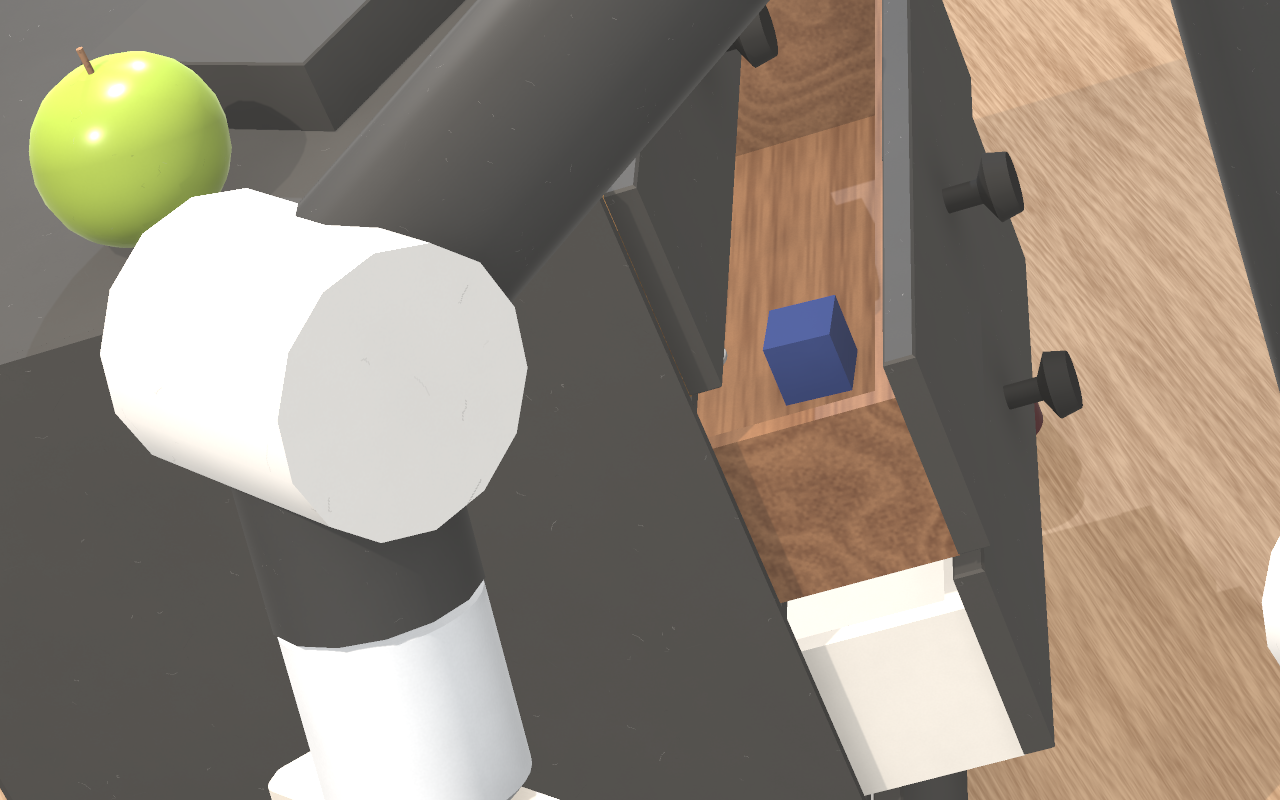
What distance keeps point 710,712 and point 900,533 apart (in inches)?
4.03

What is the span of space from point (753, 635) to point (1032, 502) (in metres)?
0.188

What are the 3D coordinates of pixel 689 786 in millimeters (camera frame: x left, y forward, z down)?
(-18, 1450, 144)

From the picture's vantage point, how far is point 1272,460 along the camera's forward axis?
1.713m

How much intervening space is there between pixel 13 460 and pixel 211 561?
80 millimetres

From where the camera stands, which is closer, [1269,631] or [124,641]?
[1269,631]

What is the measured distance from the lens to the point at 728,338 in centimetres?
156.9

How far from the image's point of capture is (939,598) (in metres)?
1.540

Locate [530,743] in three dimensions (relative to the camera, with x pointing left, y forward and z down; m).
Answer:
(0.041, 1.442, 0.128)

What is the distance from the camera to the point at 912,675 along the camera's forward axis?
4.684ft

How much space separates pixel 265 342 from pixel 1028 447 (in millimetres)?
653

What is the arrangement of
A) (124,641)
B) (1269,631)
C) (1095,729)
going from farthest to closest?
(1095,729) → (124,641) → (1269,631)

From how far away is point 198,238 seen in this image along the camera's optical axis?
1.022 m

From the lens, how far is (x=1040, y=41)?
6.877 feet

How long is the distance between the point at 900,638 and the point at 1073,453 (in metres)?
0.374

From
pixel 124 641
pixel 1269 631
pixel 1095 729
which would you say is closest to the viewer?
pixel 1269 631

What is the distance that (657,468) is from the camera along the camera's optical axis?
4.493ft

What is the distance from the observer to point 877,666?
142.6 centimetres

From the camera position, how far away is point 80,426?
4.500 feet

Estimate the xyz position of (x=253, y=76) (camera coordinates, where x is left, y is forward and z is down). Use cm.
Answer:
(14.1, 141.8, -11.8)

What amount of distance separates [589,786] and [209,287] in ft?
1.602

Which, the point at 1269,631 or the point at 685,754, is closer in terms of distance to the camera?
the point at 1269,631
